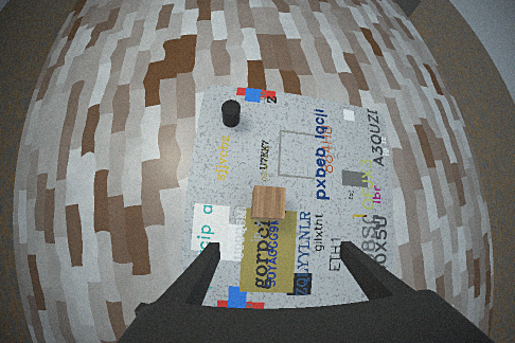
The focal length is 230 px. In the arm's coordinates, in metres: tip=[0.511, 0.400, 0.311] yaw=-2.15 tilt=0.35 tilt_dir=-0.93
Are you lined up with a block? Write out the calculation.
Block: at (268, 202)
Going straight down, the gripper lands at: (253, 241)
Offset right in the picture ≈ 0.017 m
Offset up in the picture ≈ 0.055 m
Picture right, in the arm's axes = (cos(yaw), sin(yaw)) = (cos(-2.15), sin(-2.15)) = (-0.547, -0.837)
Picture up, in the arm's axes = (-sin(yaw), cos(yaw)) = (0.837, -0.547)
Move = offset right · picture right + offset up · picture up = 0.017 · (-0.547, -0.837) + 0.055 · (0.837, -0.547) = (0.037, -0.044) m
Target = tip + move = (0.511, 0.400) + (0.037, -0.044) = (0.548, 0.356) m
Length of the move = √(0.037² + (-0.044)²) = 0.057 m
Lined up (within 0.02 m)? 0.057 ≥ 0.02, so no
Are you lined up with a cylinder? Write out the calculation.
Cylinder: at (231, 113)
Going straight down, the gripper lands at: (253, 241)
Offset right in the picture ≈ -0.041 m
Offset up in the picture ≈ 0.191 m
Picture right, in the arm's axes = (cos(yaw), sin(yaw)) = (cos(-2.15), sin(-2.15)) = (-0.547, -0.837)
Picture up, in the arm's axes = (-sin(yaw), cos(yaw)) = (0.837, -0.547)
Move = offset right · picture right + offset up · picture up = -0.041 · (-0.547, -0.837) + 0.191 · (0.837, -0.547) = (0.182, -0.070) m
Target = tip + move = (0.511, 0.400) + (0.182, -0.070) = (0.693, 0.330) m
Length of the move = √(0.182² + (-0.070)²) = 0.195 m
Lined up (within 0.02 m)? 0.195 ≥ 0.02, so no
